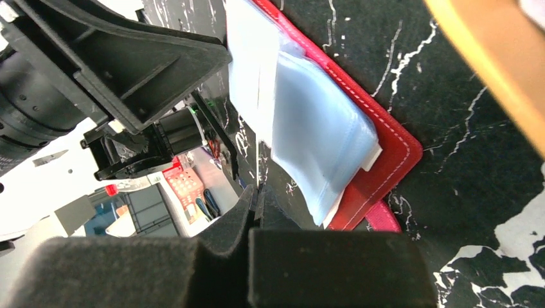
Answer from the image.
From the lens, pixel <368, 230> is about 16.1 centimeters away.
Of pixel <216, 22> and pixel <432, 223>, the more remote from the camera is pixel <216, 22>.
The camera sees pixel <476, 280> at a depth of 10.7 centimeters.
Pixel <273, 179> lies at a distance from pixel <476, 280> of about 17.8 centimeters.
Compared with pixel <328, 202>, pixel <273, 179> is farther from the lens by 10.2 centimeters.
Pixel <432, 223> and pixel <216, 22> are 21.5 centimeters apart.
